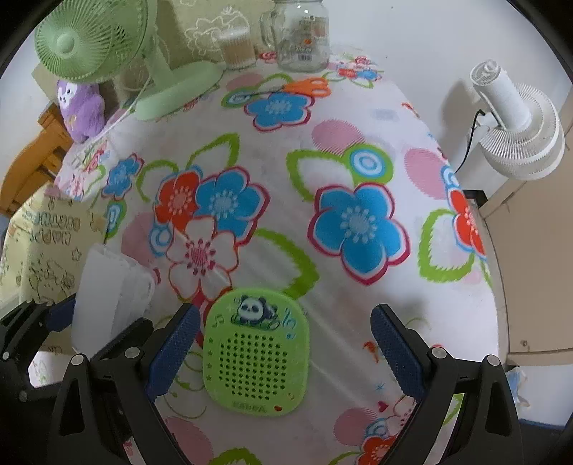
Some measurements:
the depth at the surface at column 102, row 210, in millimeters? I'd say 206 millimeters.
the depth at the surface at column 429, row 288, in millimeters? I'd say 139 millimeters.
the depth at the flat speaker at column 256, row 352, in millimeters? I'd say 133 millimeters.
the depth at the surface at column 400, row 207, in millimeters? I'd say 164 millimeters.
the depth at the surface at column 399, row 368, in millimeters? I'd say 74 millimeters.
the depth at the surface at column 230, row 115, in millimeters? I'd say 231 millimeters.
